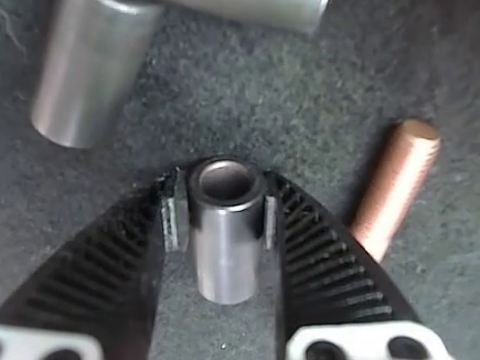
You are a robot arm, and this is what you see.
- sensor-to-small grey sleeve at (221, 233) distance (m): 0.118
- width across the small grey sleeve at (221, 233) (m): 0.017
